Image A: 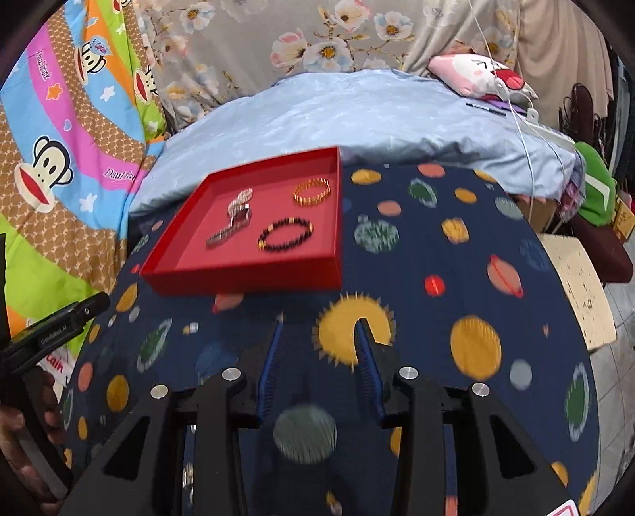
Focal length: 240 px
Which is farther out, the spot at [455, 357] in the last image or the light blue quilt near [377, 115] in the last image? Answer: The light blue quilt near [377, 115] in the last image.
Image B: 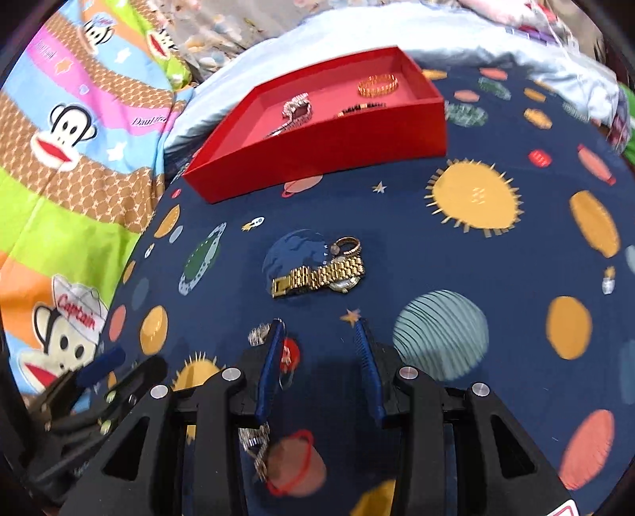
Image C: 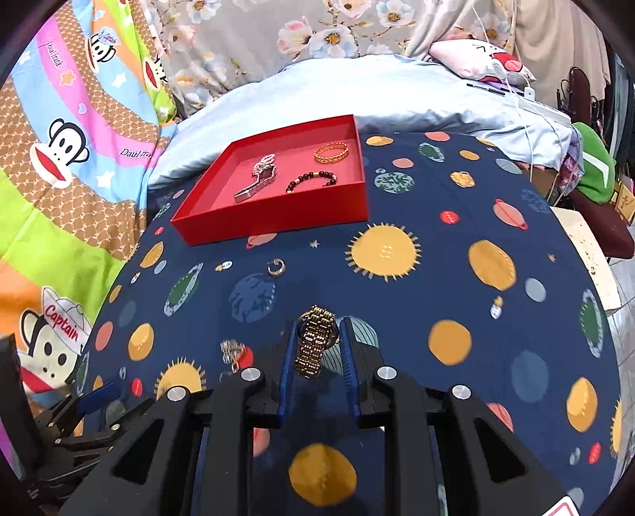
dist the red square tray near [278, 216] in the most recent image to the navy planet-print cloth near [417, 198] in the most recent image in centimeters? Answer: 16.0 cm.
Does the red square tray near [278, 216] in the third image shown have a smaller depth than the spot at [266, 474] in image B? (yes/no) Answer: No.
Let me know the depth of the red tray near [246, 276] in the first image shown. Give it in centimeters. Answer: 22.5 cm.
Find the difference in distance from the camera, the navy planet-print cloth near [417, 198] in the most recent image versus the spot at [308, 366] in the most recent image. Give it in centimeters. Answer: 14.0 cm.
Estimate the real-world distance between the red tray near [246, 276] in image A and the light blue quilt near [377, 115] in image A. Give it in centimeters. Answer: 49.2 cm.
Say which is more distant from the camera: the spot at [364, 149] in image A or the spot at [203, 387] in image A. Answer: The spot at [364, 149] in image A.
